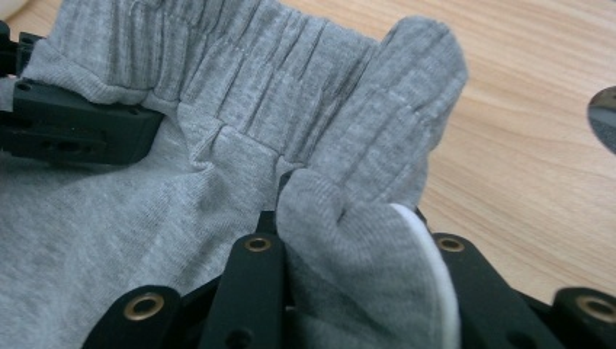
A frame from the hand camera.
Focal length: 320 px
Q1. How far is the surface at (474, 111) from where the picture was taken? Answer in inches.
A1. about 6.3in

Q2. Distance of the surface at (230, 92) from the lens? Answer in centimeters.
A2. about 9.8cm

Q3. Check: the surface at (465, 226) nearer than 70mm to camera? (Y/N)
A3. N

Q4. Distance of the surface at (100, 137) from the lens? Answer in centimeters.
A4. about 8.8cm

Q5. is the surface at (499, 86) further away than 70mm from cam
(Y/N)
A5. Y

